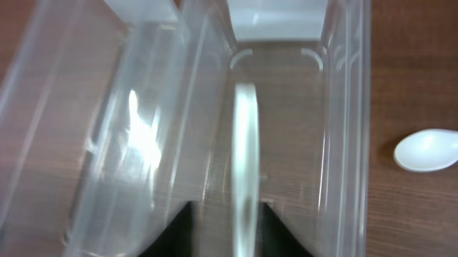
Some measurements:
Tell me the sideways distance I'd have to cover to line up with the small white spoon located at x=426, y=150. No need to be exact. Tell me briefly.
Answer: Approximately 0.17 metres to the right.
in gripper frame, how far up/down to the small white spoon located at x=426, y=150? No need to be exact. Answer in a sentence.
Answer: For the arm to point straight at the small white spoon located at x=426, y=150, its up/down shift in the gripper frame is 0.03 metres down.
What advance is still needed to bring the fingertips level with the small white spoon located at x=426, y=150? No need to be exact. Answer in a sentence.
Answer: The small white spoon located at x=426, y=150 is 0.10 metres ahead.
